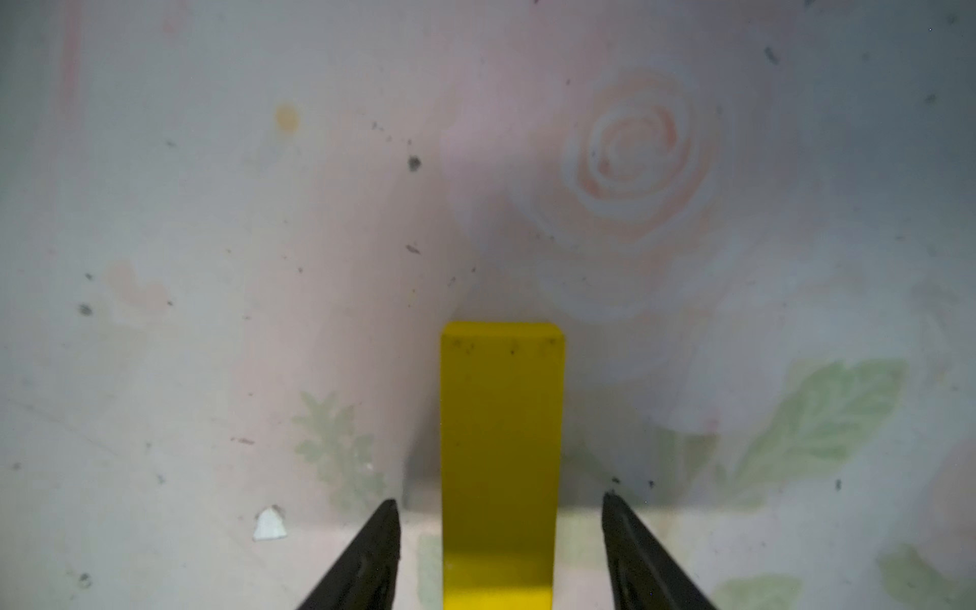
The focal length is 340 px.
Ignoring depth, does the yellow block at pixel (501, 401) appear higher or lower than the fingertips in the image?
higher

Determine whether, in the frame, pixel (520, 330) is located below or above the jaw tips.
above

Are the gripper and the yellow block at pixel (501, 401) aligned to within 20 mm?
no

